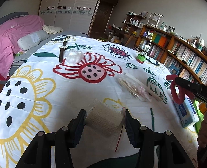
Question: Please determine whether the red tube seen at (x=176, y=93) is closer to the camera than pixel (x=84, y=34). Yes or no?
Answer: yes

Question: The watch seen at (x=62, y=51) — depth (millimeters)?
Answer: 250 mm from the camera.

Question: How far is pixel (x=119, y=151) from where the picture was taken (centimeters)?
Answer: Looks like 11.1 cm.

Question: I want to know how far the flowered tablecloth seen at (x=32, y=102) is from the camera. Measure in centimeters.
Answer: The flowered tablecloth seen at (x=32, y=102) sits about 12.6 cm away.

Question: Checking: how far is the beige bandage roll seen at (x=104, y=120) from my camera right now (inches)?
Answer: Close to 3.7 in.

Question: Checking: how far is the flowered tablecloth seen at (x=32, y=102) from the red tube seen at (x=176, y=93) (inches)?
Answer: Looks like 12.4 in.

